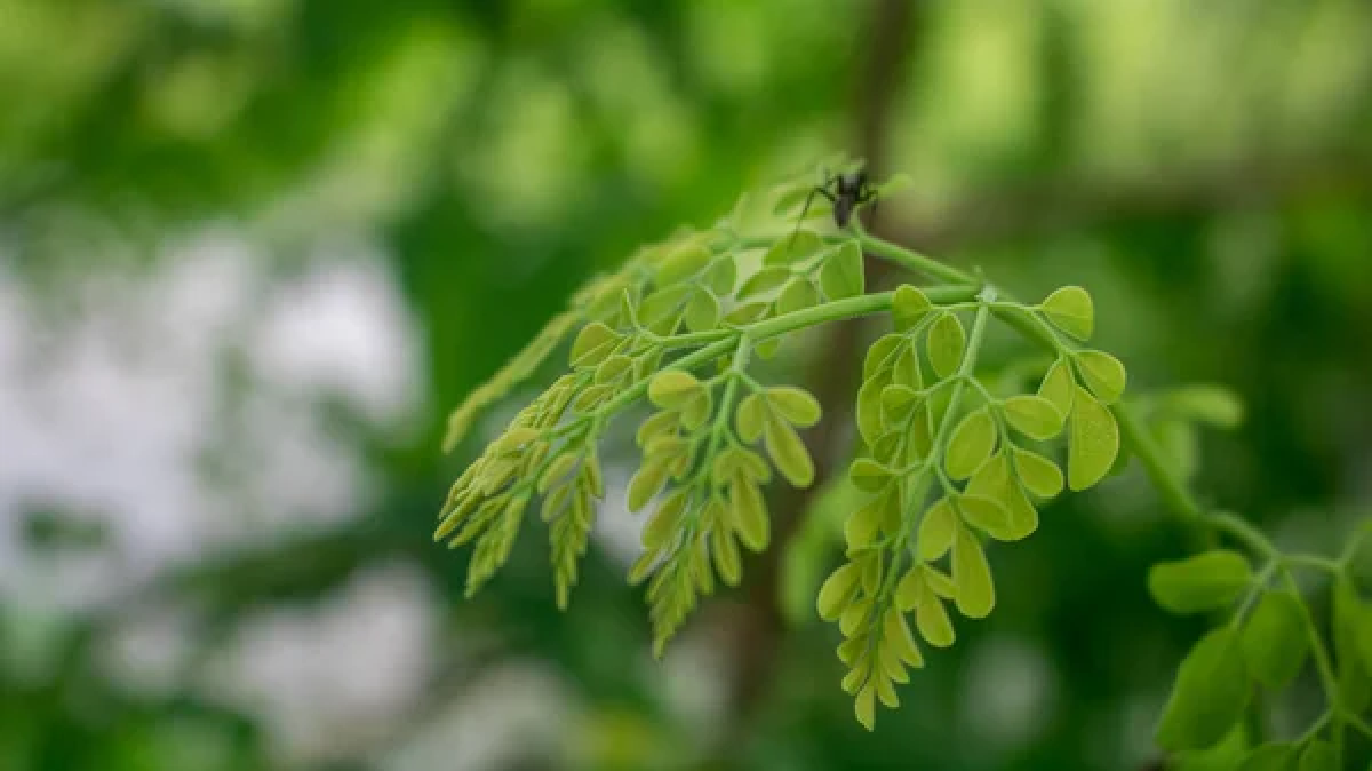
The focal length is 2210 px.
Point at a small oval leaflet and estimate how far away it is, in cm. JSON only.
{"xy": [1206, 694], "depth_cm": 24.9}
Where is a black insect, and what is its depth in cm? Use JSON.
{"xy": [842, 195], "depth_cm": 26.4}
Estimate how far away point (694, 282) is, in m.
0.247
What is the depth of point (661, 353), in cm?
23.1
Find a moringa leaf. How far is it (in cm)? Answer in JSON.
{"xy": [1199, 582], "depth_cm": 25.8}
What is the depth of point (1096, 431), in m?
0.226
